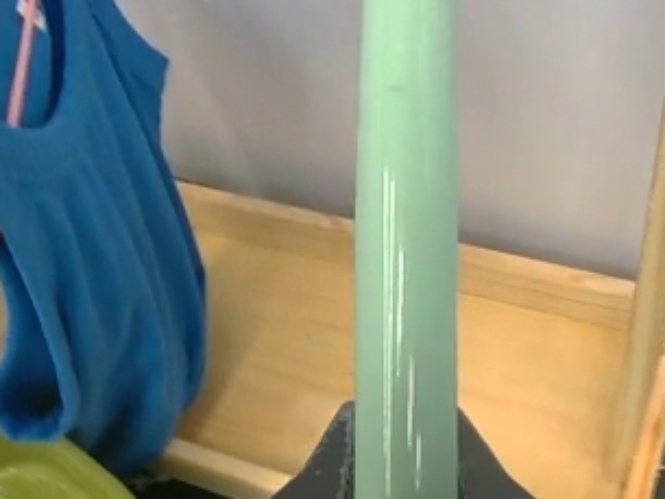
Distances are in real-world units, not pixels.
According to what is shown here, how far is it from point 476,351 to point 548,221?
117mm

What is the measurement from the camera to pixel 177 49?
2.224 feet

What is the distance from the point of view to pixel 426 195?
97mm

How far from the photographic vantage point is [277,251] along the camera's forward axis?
76.8 centimetres

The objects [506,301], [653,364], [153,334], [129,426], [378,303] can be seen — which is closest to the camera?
[378,303]

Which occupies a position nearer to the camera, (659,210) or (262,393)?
(659,210)

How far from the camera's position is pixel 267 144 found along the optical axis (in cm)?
72.9

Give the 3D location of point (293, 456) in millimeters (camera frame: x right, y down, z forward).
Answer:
(-29, 157, 644)

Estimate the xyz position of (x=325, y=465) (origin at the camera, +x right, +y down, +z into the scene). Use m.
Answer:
(-0.001, 0.028, 0.111)

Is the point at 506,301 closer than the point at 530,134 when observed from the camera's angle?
No

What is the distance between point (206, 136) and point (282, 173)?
73 millimetres

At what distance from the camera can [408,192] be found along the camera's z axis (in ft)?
0.317

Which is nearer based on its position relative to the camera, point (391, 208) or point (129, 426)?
point (391, 208)

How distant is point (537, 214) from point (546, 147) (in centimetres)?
7.5

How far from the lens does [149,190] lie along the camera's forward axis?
1.770 feet

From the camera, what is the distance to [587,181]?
1.921 ft

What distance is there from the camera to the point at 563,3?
482mm

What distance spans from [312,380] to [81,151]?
0.310m

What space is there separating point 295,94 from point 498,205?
17.5 cm

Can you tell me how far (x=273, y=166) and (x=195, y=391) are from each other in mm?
212

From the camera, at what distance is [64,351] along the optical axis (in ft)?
1.398

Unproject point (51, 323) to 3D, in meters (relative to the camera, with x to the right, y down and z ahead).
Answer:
(-0.129, 0.035, 0.407)

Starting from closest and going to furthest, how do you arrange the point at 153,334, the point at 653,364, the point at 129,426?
the point at 653,364 → the point at 153,334 → the point at 129,426
